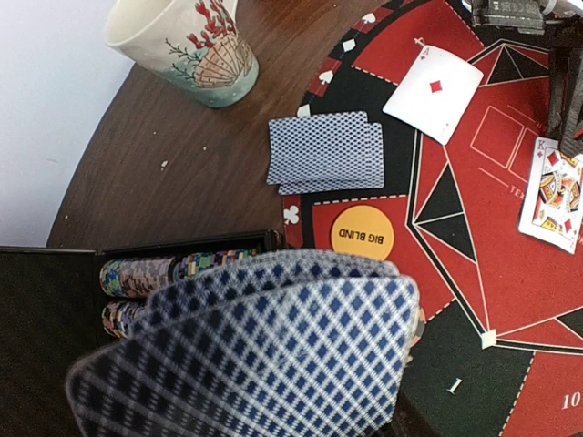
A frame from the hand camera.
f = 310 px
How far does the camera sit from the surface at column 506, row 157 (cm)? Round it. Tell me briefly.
Around 21 cm.
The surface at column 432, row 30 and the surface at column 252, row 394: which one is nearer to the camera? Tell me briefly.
The surface at column 252, row 394 sits closer.
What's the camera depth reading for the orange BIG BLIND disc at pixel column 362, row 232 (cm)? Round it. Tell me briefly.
Depth: 23 cm.
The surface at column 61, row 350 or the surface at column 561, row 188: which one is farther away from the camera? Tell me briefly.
The more distant is the surface at column 61, row 350.
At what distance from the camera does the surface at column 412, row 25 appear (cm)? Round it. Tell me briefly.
Its depth is about 24 cm.
